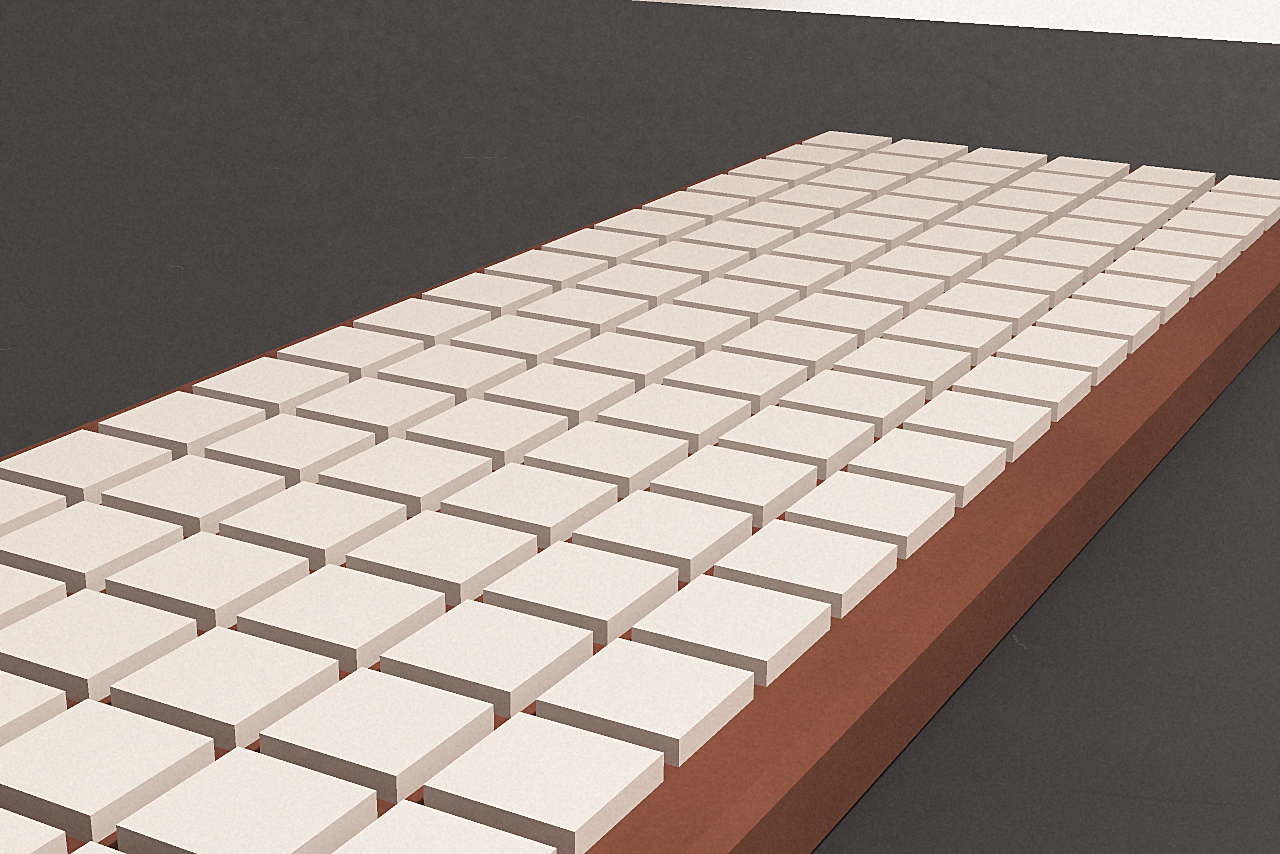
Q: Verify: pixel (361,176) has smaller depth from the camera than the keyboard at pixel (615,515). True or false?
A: False
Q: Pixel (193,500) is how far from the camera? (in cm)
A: Approximately 23.9 centimeters
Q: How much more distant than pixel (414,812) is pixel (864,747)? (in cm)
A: Approximately 3.1 centimeters
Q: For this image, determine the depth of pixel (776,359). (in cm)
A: Approximately 29.8 centimeters
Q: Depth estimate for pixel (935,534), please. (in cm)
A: Approximately 23.8 centimeters
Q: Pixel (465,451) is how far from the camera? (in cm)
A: Approximately 26.0 centimeters
